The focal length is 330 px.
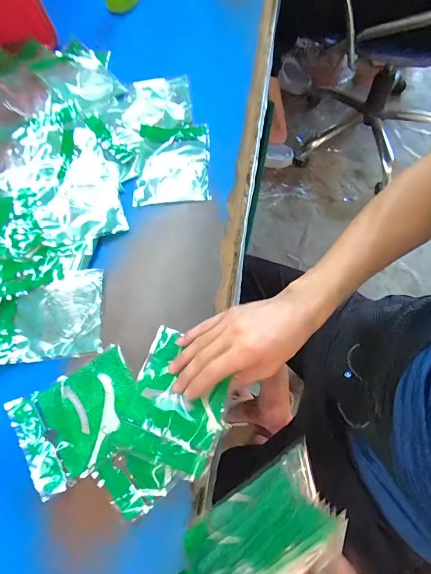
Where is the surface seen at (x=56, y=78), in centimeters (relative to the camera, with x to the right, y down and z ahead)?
(-26.1, -34.1, 54.6)

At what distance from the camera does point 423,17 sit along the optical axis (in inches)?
28.71

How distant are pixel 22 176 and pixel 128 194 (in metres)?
0.15

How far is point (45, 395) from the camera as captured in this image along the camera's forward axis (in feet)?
1.26

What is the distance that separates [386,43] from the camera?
2.784 ft

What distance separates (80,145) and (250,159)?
262mm

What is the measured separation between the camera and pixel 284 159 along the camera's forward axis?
1391 mm

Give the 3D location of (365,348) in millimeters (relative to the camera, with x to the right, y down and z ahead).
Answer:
(223, 92, 493)

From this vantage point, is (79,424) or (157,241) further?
(157,241)

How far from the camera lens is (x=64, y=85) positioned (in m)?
0.54

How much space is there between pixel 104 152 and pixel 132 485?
0.45 m

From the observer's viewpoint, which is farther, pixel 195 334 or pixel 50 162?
pixel 50 162

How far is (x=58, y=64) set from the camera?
0.58 metres

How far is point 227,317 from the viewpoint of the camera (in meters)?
0.36

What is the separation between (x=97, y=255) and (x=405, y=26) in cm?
87.4

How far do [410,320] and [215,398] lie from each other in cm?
29.7

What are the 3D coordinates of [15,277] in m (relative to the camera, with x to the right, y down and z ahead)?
(-0.259, -0.012, 0.432)

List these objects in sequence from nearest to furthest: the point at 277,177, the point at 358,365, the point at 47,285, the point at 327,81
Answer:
the point at 47,285, the point at 358,365, the point at 277,177, the point at 327,81

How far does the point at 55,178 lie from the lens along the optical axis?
19.11 inches

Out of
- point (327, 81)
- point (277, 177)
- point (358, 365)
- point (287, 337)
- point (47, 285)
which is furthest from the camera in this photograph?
point (327, 81)

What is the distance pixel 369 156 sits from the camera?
1330 millimetres

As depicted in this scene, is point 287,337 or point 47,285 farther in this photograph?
point 47,285

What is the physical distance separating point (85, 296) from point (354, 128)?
4.305 feet
